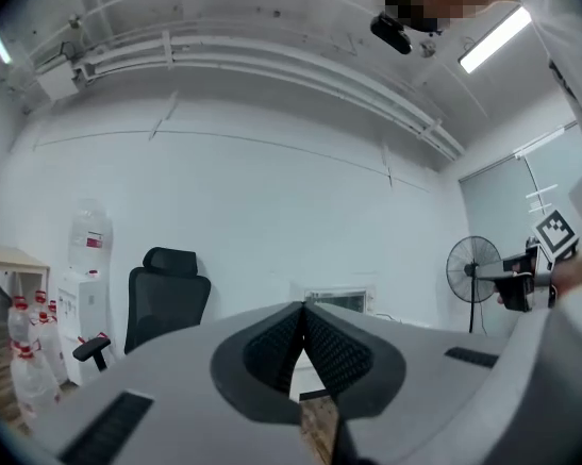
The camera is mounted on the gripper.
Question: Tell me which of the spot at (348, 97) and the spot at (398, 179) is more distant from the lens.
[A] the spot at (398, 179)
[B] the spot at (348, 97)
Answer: A

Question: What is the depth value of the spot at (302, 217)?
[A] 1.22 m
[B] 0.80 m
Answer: A

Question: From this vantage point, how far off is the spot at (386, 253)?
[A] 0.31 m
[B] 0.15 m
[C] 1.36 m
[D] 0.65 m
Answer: C

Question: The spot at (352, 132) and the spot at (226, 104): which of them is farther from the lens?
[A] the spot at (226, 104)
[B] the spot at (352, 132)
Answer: B

